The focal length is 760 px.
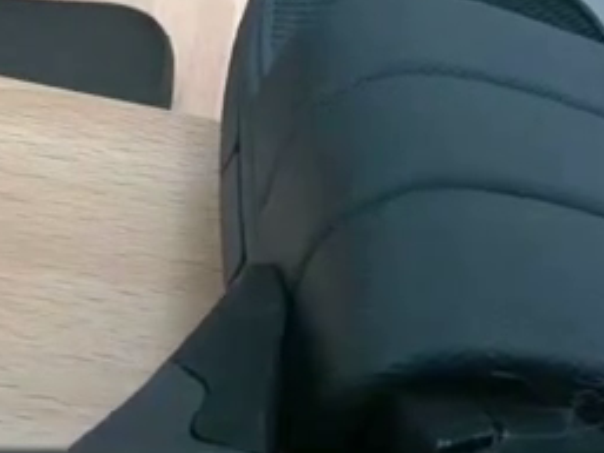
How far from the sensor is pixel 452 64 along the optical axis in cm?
12.4

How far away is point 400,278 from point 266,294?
0.054ft

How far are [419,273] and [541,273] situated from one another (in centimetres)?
1.6

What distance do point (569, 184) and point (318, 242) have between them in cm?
3.7

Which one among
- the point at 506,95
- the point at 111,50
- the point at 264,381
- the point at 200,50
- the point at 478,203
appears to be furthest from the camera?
the point at 200,50

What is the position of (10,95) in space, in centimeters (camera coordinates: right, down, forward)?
(-6.8, -3.1, 17.2)

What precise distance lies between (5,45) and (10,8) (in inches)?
0.95

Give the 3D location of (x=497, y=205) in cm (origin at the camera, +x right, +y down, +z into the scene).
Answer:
(2.5, -0.3, 10.1)

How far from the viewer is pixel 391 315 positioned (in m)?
0.09

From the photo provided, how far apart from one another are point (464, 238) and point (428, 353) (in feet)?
0.07

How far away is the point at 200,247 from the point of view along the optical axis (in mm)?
163

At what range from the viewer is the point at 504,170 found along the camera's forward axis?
10.7 cm

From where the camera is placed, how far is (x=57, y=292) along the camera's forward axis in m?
0.15

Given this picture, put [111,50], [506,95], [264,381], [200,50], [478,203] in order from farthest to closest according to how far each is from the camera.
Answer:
[200,50] → [111,50] → [506,95] → [478,203] → [264,381]

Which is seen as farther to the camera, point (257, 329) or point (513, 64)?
point (513, 64)

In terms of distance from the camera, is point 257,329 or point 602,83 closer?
point 257,329

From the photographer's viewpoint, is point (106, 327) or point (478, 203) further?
point (106, 327)

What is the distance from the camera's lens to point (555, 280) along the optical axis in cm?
9.5

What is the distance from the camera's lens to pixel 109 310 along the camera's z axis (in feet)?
0.49

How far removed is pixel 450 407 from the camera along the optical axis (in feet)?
0.23

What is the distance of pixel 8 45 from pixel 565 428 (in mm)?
317

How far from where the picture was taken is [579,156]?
11.7cm

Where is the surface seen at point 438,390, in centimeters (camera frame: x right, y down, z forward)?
(1.2, 1.5, 7.2)
